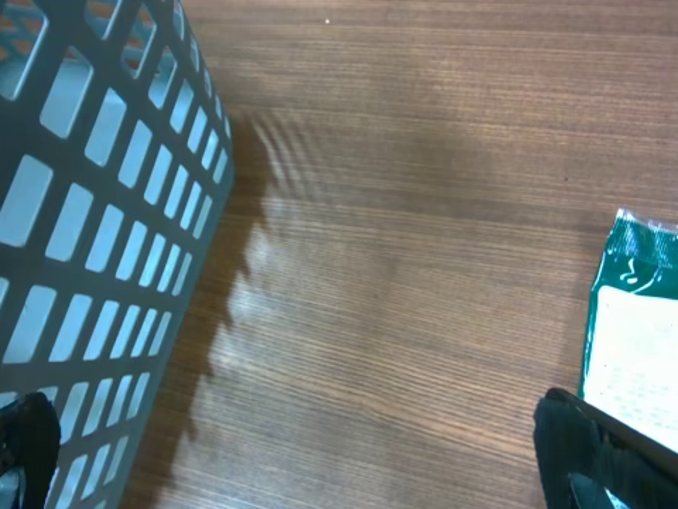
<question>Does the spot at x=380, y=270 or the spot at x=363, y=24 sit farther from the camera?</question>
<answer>The spot at x=363, y=24</answer>
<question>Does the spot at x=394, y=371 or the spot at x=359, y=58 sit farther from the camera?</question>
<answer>The spot at x=359, y=58</answer>
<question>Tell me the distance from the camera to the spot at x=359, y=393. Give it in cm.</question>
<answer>28.7 cm</answer>
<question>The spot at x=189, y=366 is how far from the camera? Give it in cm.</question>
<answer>30.4 cm</answer>
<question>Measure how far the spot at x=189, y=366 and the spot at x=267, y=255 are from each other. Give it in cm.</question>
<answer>9.3 cm</answer>
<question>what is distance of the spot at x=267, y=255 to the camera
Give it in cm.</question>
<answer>31.6 cm</answer>
